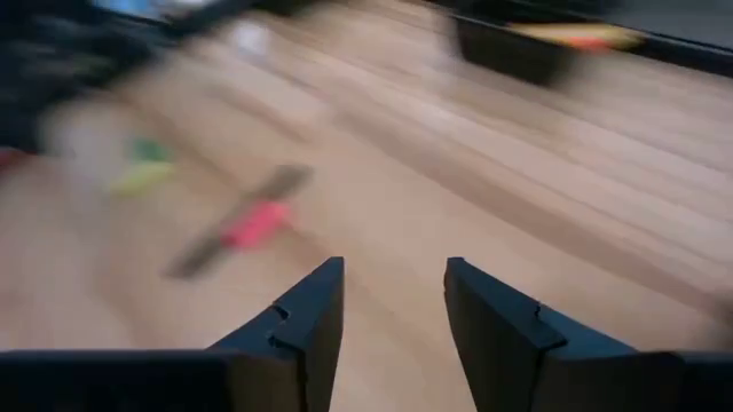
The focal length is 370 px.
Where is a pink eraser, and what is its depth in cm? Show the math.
Pixel: (255, 227)
Edges: (232, 245), (282, 203)
Size in pixels = sqrt((282 - 232)**2 + (245 - 203)**2) = 65 px
Physical size ~ 5.5 cm
Distance from the camera = focal length * physical size / size in pixels = 370 * 5.5 / 65 = 31.3 cm
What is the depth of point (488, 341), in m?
0.08
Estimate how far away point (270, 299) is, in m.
0.27
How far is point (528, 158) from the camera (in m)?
0.32
